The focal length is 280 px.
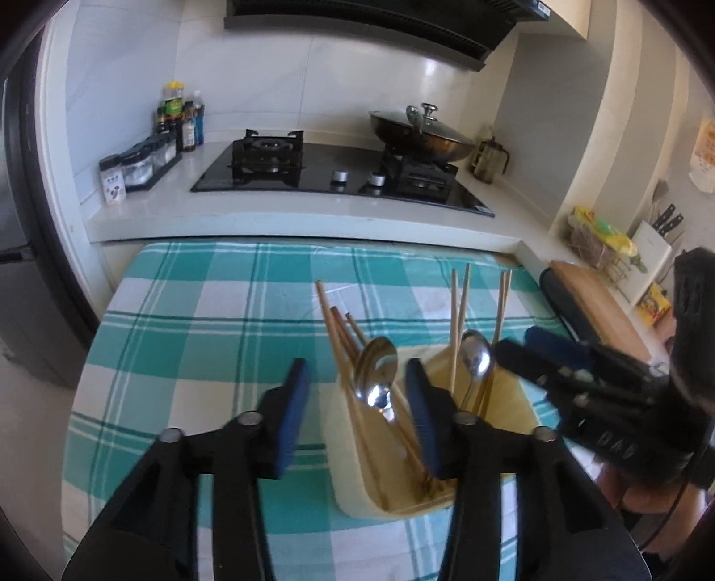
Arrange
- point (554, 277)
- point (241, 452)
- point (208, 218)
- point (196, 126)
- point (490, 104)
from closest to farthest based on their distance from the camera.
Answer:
point (241, 452) < point (208, 218) < point (554, 277) < point (196, 126) < point (490, 104)

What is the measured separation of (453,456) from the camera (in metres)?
0.068

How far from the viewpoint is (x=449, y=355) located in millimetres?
227

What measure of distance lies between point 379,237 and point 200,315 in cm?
35.9

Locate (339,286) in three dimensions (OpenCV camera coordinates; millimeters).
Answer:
(-25, -15, 441)

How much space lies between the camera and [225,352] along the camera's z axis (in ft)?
1.038

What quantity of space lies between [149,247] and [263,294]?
0.276 metres

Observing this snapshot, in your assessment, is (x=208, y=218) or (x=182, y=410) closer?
(x=182, y=410)

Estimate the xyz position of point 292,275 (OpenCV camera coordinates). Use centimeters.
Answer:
(-10.1, -3.2, 43.8)

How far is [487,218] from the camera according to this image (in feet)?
2.136

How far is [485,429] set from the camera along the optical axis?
0.073 m

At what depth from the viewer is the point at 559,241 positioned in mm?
681

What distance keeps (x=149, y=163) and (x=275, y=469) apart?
720mm

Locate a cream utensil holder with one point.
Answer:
(352, 474)

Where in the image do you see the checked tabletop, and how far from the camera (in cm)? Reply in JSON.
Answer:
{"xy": [187, 340], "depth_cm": 31.4}

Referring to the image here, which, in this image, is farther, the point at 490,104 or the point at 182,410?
the point at 490,104

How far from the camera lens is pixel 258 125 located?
0.805 m

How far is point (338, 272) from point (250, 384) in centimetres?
23.9

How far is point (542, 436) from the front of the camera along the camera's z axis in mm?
65
